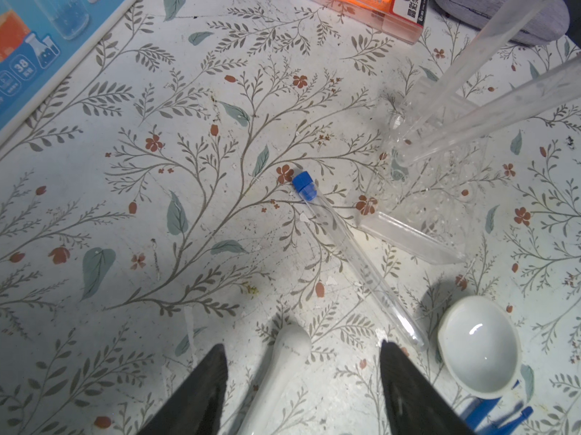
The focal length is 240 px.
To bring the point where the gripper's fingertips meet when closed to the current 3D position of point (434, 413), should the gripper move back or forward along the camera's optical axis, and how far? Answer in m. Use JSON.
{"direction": "back", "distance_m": 0.034}

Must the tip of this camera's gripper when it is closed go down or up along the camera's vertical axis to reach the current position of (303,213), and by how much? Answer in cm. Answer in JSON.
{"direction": "up", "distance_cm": 5.4}

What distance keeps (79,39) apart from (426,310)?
1.100 ft

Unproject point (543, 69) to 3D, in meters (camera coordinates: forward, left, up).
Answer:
(0.279, -0.306, 0.167)

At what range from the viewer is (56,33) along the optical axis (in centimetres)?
17.6

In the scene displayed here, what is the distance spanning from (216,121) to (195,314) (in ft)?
0.478

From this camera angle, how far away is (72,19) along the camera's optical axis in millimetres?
182

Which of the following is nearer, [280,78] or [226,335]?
[226,335]

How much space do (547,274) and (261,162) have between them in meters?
0.284

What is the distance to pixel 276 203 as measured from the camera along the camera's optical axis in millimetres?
203

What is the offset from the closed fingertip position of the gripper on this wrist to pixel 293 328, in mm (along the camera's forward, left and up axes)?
(74, 2, -20)

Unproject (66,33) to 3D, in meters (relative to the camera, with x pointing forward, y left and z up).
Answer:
(0.182, 0.158, 0.122)

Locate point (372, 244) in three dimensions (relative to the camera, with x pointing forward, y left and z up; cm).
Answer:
(20.5, -7.0, -2.2)

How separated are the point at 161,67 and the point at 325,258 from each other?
20.8 centimetres

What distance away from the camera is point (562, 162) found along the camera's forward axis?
0.822 ft

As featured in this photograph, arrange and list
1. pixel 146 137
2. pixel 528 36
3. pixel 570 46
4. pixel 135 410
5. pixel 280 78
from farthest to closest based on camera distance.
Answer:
pixel 570 46 → pixel 528 36 → pixel 280 78 → pixel 146 137 → pixel 135 410

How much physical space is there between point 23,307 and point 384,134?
0.299 meters

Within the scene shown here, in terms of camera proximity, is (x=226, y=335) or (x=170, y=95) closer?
(x=226, y=335)

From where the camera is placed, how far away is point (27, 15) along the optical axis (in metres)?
0.158

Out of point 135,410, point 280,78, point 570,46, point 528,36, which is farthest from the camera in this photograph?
point 570,46

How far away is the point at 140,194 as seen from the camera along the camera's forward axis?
19.1cm

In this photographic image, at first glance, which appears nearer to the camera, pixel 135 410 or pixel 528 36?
pixel 135 410

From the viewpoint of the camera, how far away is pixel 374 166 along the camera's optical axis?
222mm

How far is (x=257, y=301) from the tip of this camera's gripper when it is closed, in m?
0.095

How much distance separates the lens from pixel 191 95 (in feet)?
0.705

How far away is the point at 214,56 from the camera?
22.7 centimetres

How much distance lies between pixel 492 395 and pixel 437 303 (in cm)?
6.4
